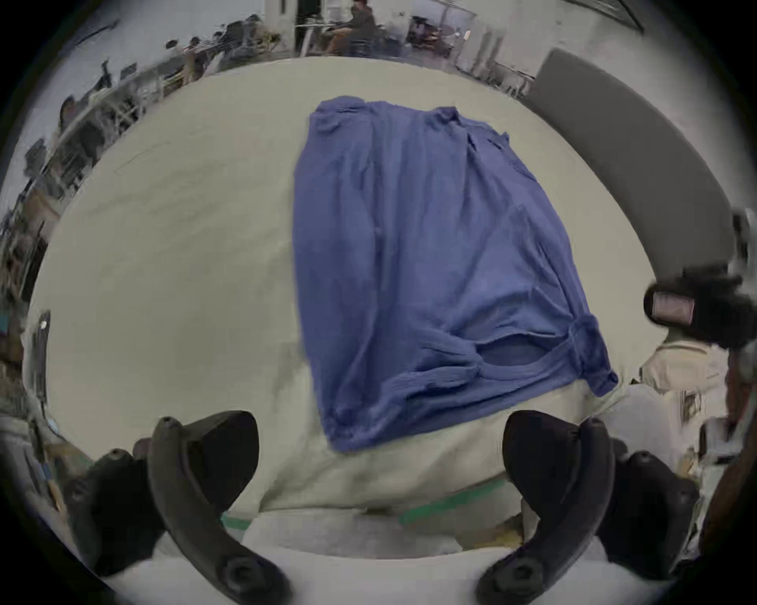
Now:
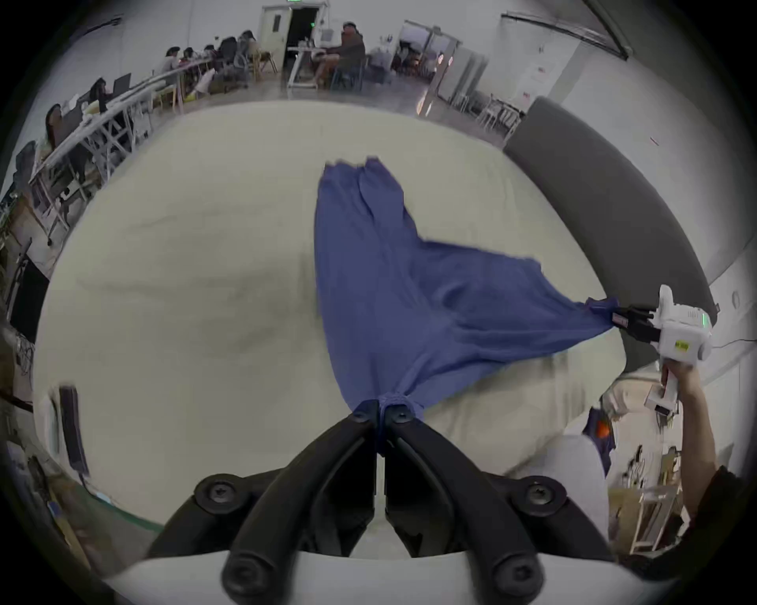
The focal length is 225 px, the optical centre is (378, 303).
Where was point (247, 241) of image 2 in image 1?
[221, 141]
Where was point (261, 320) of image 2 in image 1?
[210, 195]
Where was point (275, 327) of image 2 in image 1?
[222, 198]
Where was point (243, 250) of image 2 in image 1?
[215, 147]
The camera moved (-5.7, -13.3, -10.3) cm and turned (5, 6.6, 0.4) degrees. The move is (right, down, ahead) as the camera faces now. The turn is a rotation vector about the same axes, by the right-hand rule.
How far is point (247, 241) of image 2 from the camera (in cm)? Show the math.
Same point in image 1: (221, 141)
Lens distortion: too large to triangulate
Depth by eye ≈ 33.3 cm
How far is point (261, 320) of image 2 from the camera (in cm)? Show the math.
Same point in image 1: (210, 195)
Lens distortion: too large to triangulate
Depth by eye ≈ 28.3 cm
